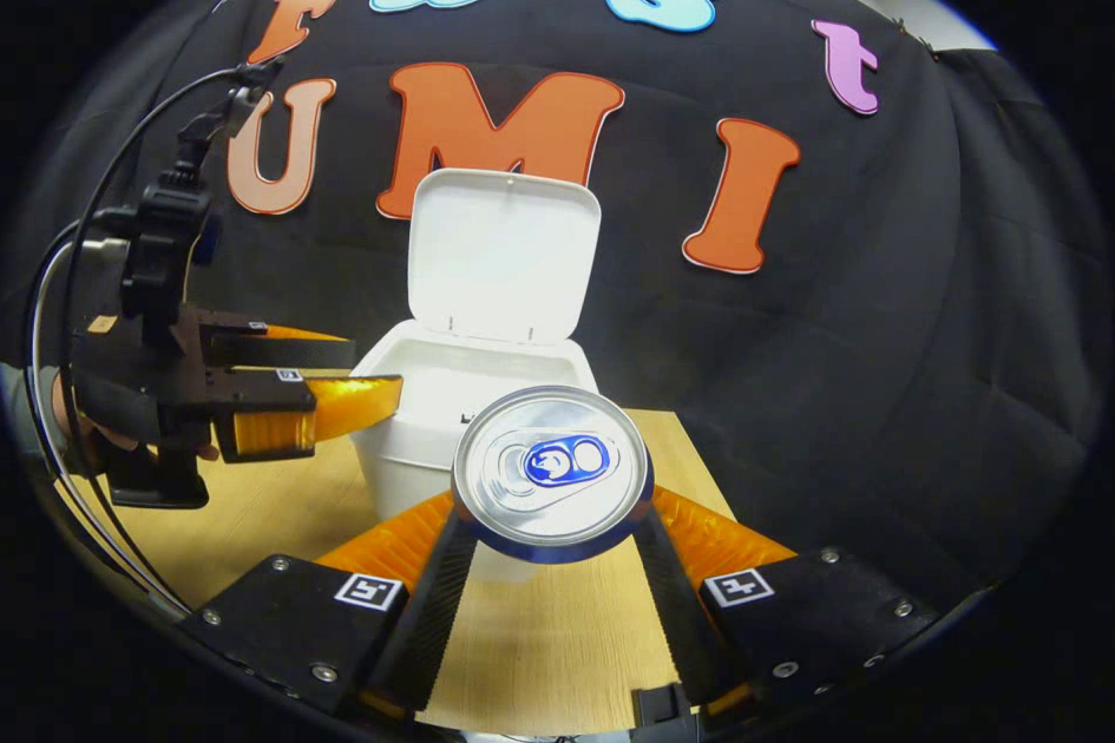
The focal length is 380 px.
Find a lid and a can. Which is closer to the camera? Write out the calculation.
Lid: pixel (505, 225), depth: about 35.1 cm
Can: pixel (552, 473), depth: about 10.8 cm
Comparison: 10.8 < 35.1
Closer to the camera: can
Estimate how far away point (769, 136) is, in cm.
39.9
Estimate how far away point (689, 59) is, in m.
0.36
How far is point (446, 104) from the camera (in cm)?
40.2
